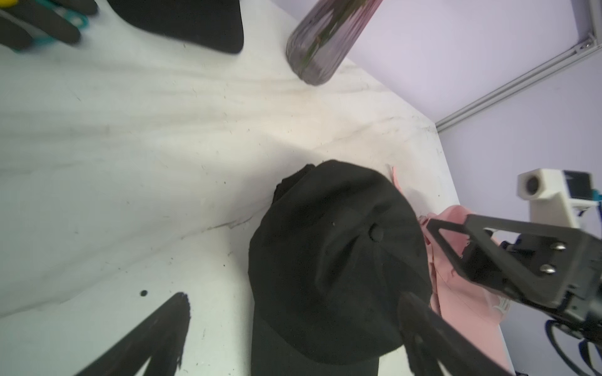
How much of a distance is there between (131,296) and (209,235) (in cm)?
7.6

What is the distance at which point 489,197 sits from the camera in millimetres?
678

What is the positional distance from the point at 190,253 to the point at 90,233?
78 millimetres

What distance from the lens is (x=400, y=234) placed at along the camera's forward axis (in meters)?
0.19

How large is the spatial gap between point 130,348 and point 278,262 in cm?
12.5

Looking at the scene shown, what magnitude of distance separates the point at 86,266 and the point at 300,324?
0.17m

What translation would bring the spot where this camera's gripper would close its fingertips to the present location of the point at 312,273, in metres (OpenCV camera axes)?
(0.012, 0.012, 0.065)

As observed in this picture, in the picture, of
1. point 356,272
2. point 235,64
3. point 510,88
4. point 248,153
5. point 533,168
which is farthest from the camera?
point 510,88

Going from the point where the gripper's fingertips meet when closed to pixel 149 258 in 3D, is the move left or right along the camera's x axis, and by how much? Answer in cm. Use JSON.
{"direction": "left", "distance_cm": 13.2}

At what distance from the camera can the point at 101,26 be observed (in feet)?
0.76

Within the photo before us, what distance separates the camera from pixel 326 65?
37.9 centimetres

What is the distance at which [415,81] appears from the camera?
64.3 cm

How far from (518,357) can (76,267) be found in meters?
0.95

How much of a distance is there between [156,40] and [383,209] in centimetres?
32.4

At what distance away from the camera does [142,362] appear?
0.220ft

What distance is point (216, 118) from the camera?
274 millimetres

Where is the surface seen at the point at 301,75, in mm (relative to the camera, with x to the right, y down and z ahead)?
(8, -193, 396)

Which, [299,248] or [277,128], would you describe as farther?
[277,128]

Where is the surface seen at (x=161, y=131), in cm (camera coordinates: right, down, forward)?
(-14.8, -5.5, 23.1)

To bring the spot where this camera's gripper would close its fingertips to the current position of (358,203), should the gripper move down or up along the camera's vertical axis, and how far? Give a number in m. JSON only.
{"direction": "up", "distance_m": 0.036}

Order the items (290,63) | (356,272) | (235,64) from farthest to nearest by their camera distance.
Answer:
(290,63) > (235,64) > (356,272)

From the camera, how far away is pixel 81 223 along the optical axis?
0.562ft

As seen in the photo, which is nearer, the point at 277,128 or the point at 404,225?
the point at 404,225

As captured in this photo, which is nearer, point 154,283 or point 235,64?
point 154,283

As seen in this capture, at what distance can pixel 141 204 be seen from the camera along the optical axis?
19.9 centimetres

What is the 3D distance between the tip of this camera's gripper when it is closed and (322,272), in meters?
0.07

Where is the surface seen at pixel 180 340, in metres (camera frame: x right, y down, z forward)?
(-0.048, 0.060, 0.087)
